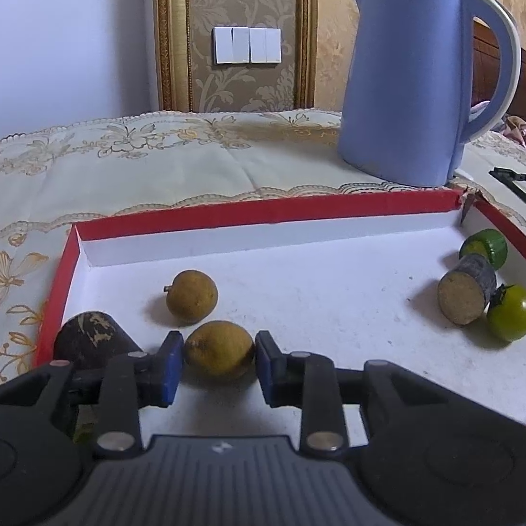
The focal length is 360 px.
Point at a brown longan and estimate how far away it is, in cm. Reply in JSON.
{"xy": [219, 349], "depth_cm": 14.2}
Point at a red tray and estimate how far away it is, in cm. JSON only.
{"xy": [264, 211], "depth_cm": 23.1}
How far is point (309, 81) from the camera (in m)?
0.833
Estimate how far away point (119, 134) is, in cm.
45.2
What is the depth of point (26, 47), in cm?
62.1
